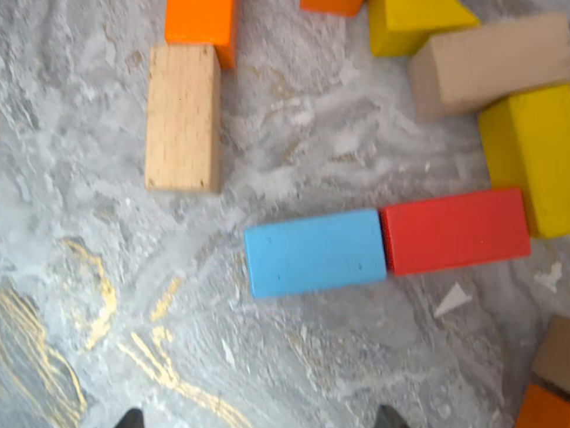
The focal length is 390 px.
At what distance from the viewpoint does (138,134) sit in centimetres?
19.4

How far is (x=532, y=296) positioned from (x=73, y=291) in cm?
22.4

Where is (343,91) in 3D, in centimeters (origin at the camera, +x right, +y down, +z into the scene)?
(2.9, -5.8, 20.0)

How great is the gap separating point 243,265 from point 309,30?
11.5 centimetres

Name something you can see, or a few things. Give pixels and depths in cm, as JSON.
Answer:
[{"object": "blue brick", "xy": [315, 253], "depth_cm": 16.7}, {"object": "building blocks", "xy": [455, 231], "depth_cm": 17.0}, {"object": "tan brick", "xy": [181, 118], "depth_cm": 16.6}]

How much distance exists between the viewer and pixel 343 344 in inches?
7.61

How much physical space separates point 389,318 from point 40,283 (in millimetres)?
172

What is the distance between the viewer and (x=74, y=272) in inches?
7.43

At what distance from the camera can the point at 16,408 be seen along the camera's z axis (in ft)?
0.605

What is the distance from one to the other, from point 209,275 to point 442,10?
15.4 centimetres

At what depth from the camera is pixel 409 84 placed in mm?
201

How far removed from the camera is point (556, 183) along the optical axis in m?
0.173

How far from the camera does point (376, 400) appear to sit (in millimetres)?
193

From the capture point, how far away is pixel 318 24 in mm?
201

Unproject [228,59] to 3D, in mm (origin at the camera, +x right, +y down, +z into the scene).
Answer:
(-27, -69, 185)
